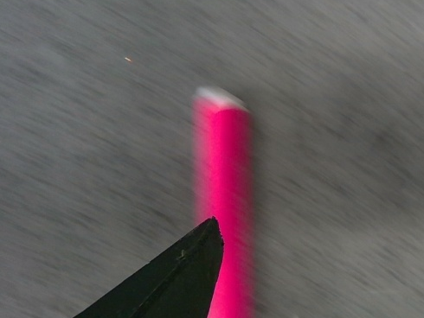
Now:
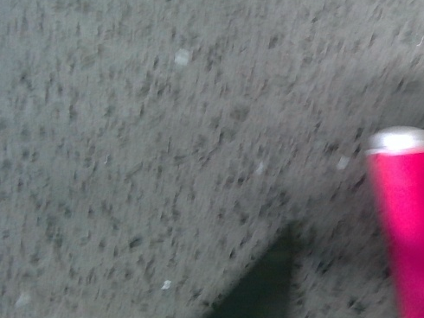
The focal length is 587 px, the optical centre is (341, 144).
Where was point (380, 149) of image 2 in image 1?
moved
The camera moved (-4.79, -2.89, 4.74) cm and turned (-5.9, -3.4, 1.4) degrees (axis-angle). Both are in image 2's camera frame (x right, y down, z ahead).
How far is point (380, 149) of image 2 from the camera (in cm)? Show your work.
Same point in image 1: it moved, so can't triangulate
Depth ≈ 13.7 cm
